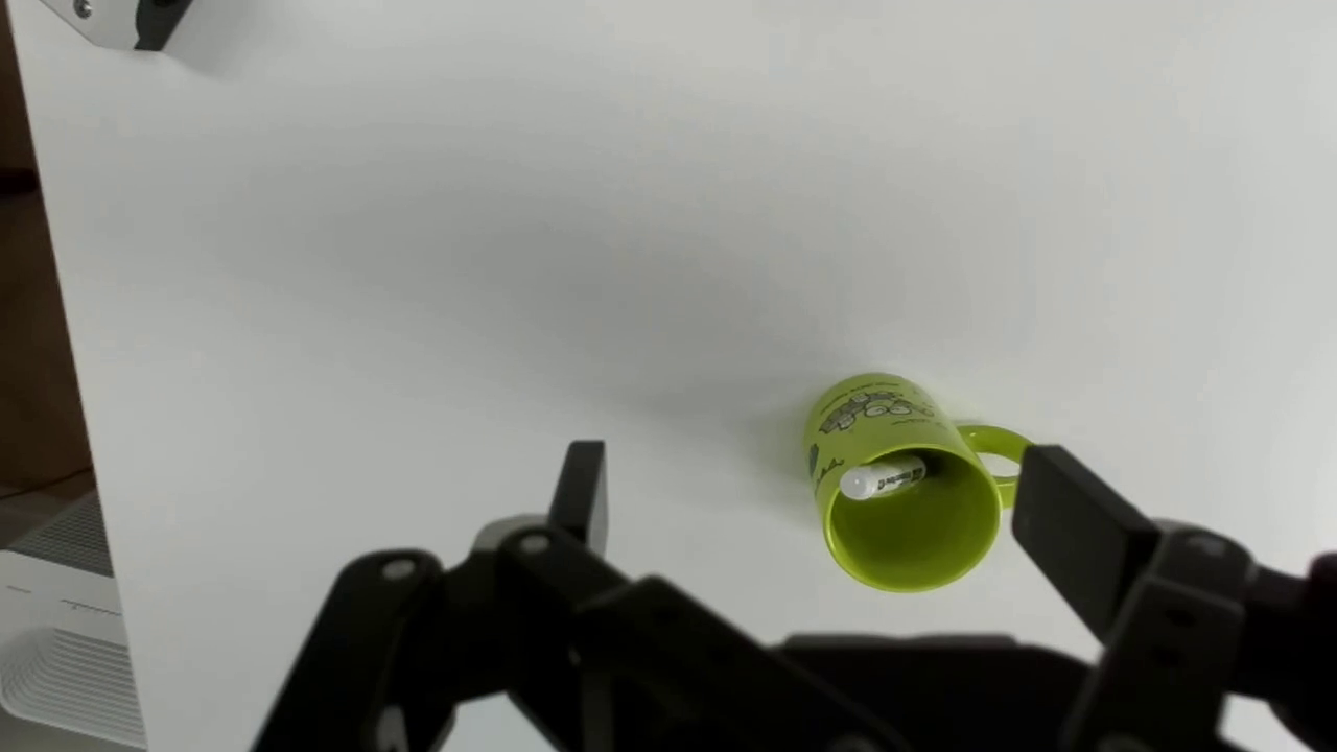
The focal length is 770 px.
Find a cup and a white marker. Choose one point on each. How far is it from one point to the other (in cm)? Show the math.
Cup: pixel (912, 536), depth: about 41.4 cm
White marker: pixel (870, 482), depth: about 34.2 cm
Gap in the image plane: about 5.7 cm
Depth gap = 41.4 - 34.2 = 7.2 cm
Straight-line distance = sqrt(gap in the image plane^2 + depth gap^2) = sqrt(5.7^2 + 7.2^2) = 9.2 cm
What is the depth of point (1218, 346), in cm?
43.1
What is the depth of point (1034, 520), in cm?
15.3
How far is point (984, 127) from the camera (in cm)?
39.4
